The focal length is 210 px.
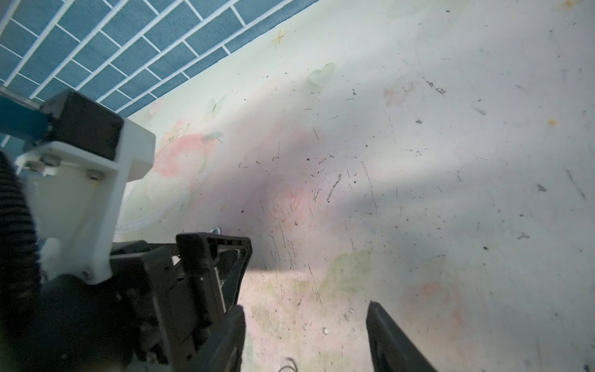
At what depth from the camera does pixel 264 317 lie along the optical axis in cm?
18.8

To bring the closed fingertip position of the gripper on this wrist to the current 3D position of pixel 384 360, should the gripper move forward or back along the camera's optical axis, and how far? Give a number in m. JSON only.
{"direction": "back", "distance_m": 0.020}

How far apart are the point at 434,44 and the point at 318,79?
0.404 ft

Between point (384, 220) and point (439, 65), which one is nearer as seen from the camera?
point (384, 220)

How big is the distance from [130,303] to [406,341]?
12.5 centimetres

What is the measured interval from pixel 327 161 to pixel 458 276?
13.6cm

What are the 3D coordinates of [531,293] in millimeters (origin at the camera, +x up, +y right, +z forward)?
(-53, 132, 120)

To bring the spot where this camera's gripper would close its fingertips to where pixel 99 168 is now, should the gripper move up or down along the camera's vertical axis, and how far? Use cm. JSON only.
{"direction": "up", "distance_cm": 6.3}

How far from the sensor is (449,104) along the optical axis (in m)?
0.177

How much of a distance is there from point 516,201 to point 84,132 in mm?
249

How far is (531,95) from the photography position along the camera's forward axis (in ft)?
0.502

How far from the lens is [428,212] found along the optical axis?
158mm

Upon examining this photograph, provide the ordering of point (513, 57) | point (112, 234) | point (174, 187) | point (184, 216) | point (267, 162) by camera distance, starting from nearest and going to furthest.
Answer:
point (112, 234), point (513, 57), point (267, 162), point (184, 216), point (174, 187)

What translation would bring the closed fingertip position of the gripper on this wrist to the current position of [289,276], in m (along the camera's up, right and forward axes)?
(-0.019, -0.011, 0.096)

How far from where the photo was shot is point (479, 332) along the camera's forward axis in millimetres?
124

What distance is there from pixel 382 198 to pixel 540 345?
4.53 inches

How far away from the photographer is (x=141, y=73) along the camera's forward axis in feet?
1.560

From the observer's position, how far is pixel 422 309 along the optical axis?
0.459 ft

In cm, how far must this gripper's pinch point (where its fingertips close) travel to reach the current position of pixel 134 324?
8.5

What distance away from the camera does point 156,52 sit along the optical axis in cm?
43.2

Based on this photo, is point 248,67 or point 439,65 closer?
point 439,65

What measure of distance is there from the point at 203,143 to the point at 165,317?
0.285 meters

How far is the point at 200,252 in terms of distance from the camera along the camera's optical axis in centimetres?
12.2

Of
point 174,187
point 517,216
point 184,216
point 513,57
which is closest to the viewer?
point 517,216

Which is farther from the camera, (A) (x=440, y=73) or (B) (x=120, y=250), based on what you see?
(A) (x=440, y=73)

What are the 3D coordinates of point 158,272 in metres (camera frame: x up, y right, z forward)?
(-0.035, -0.069, 0.101)

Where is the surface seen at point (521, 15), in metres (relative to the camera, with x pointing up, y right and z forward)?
(0.142, 0.183, 0.176)
